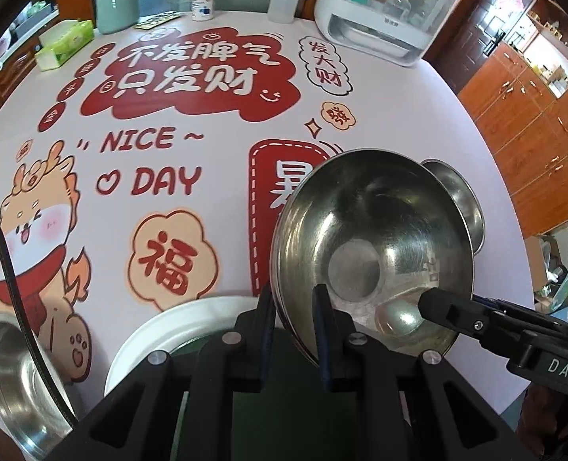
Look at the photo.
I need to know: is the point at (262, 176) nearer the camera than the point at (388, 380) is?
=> nope
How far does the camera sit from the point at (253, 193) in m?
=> That's 0.226 metres.
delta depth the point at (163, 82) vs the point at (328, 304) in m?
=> Just about 0.165 metres.
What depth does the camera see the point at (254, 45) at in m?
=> It's roughly 0.337 metres from the lens.
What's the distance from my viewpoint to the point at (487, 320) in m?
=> Around 0.084 metres.
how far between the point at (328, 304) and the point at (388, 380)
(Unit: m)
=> That's roughly 0.046 metres.
